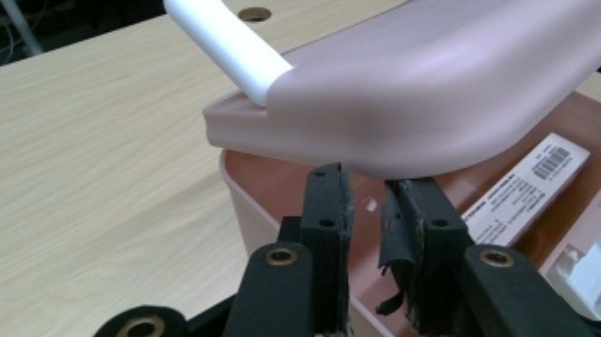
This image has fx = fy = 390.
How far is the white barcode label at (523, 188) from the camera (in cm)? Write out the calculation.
Physical size ≈ 2.9 cm
Opposite edges: (509, 174), (543, 208)
Apparent size = sqrt((543 - 509)^2 + (208 - 174)^2) = 48 px
Depth = focal length * physical size / apparent size = 390 * 2.9 / 48 = 23.6 cm
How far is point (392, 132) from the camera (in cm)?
9.0
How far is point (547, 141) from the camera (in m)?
0.270
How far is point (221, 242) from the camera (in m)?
0.316
